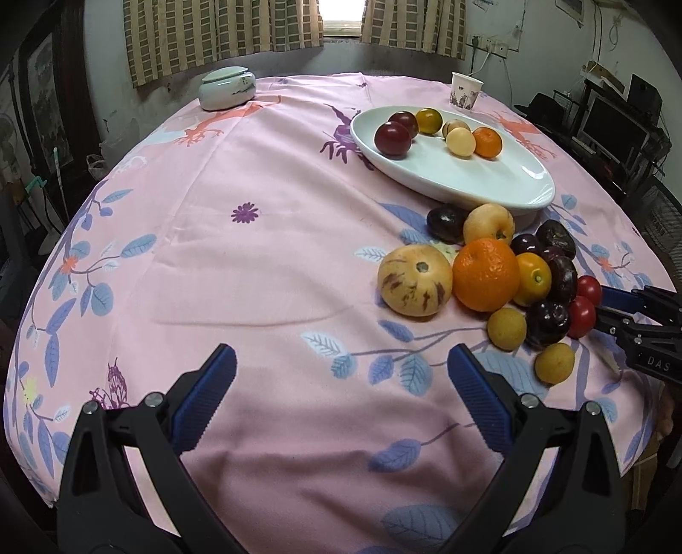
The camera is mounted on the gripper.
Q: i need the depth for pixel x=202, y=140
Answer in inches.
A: around 13.0 inches
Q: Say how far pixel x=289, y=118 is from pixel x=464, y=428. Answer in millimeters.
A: around 413 millimeters
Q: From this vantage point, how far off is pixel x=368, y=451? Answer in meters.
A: around 0.102 meters
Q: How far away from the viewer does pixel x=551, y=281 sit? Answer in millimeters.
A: around 138 millimeters
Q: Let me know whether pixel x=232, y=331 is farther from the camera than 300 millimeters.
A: no
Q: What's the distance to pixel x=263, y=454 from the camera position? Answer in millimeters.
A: around 99 millimeters
